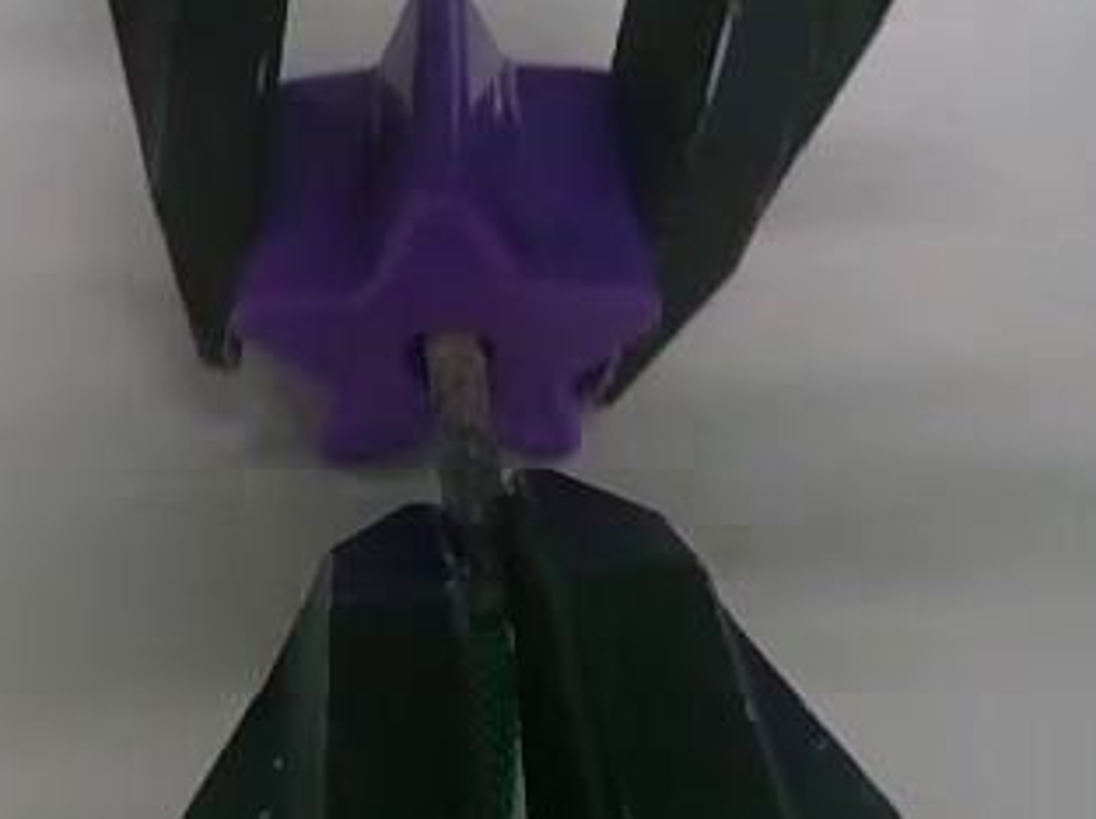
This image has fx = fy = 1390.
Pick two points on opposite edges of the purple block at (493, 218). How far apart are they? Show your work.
Actual span ≈ 2.9 cm
Endpoints: (272, 222), (637, 216)
Span in the image = √((637 - 272)² + (222 - 216)²) = 365 px
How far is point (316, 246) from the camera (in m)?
0.110
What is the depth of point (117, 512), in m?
0.118
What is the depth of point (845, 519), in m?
0.117
